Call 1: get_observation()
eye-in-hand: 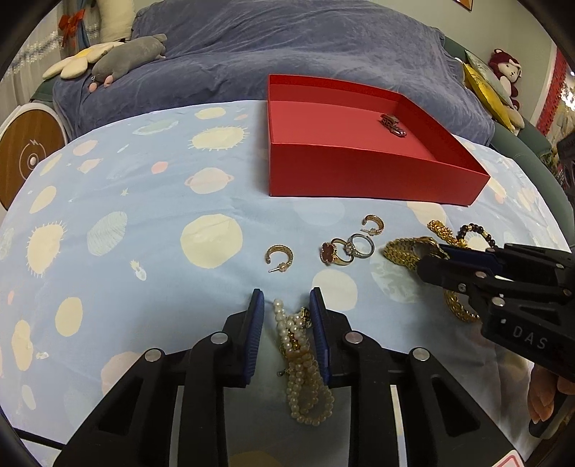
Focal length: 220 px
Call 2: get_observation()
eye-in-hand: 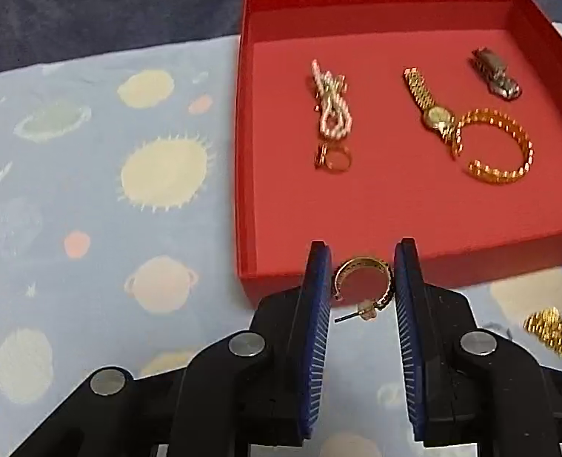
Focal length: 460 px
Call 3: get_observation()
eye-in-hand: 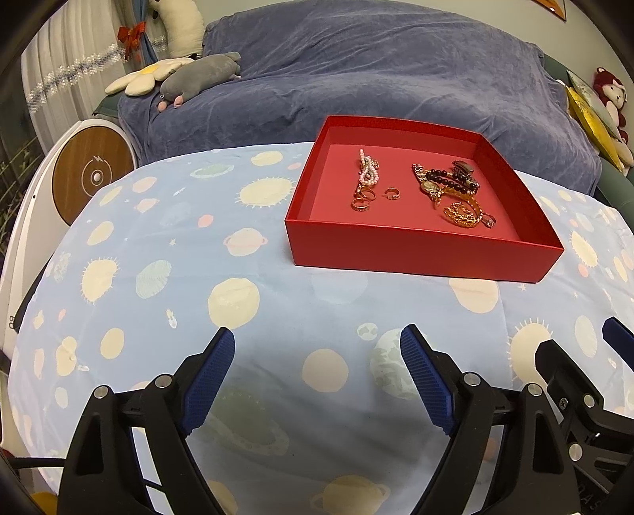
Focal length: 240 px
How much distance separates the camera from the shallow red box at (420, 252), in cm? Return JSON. {"result_cm": 16.8}
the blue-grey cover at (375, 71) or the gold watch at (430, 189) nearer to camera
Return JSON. {"result": "gold watch"}
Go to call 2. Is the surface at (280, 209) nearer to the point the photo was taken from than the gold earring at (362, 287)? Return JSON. {"result": false}
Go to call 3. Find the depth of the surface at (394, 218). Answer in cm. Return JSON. {"result_cm": 23.3}
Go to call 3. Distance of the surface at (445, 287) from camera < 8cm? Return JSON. {"result": false}
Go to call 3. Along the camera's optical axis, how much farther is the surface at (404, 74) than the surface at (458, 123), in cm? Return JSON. {"result_cm": 14.7}
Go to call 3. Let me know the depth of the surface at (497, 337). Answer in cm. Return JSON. {"result_cm": 14.7}
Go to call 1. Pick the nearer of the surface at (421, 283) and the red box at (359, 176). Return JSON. {"result": "surface at (421, 283)"}
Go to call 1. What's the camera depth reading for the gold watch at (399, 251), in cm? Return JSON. {"result_cm": 14.8}
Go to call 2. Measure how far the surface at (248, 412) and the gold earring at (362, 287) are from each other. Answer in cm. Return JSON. {"result_cm": 5.4}
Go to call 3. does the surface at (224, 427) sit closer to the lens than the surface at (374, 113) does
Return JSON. {"result": true}
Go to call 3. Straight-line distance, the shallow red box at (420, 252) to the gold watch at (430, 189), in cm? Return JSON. {"result_cm": 12.6}
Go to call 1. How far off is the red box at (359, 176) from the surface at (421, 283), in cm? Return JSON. {"result_cm": 9.5}
